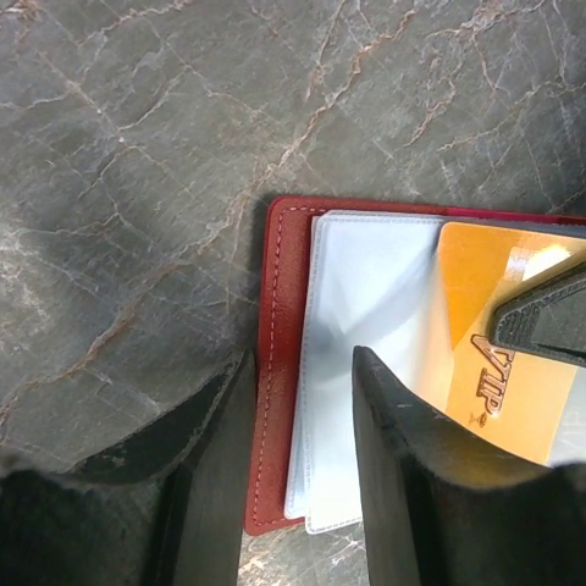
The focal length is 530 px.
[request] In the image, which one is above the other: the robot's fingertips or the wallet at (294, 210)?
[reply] the wallet at (294, 210)
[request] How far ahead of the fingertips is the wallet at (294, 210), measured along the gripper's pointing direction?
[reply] 3 cm
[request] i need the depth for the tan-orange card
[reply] 17 cm
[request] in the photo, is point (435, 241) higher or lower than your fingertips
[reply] higher
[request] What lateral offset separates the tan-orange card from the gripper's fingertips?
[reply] right: 7 cm
